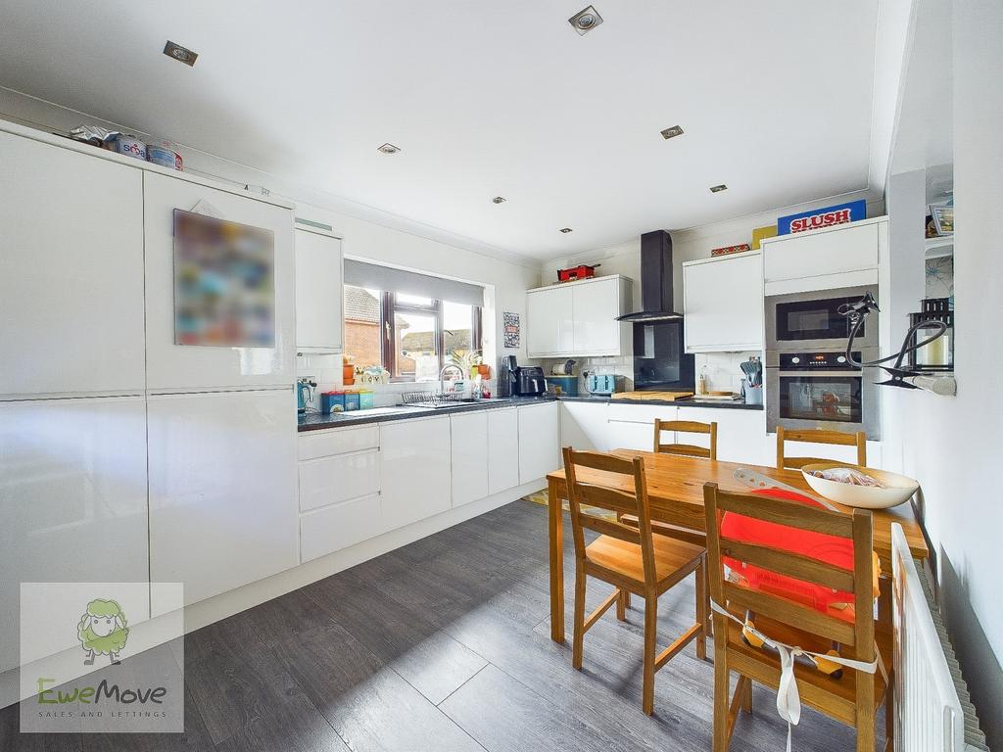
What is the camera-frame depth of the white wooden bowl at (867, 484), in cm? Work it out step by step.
Edges: (801, 474), (916, 492)
Real span across the line of sight ~ 38.6 cm
Apparent span = sqrt((916 - 801)**2 + (492 - 474)**2) = 116 px
Focal length ~ 430 px
Distance = focal length * real span / apparent span = 430 * 38.6 / 116 = 143.1 cm
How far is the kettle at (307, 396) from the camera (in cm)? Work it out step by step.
Edges: (306, 378), (306, 414)
Real span across the line of sight ~ 25.2 cm
Apparent span = 414 - 378 = 36 px
Distance = focal length * real span / apparent span = 430 * 25.2 / 36 = 301.0 cm
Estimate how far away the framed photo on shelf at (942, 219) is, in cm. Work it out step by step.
Edges: (941, 203), (942, 236)
Real span across the line of sight ~ 14.5 cm
Apparent span = sqrt((942 - 941)**2 + (236 - 203)**2) = 33 px
Distance = focal length * real span / apparent span = 430 * 14.5 / 33 = 188.9 cm
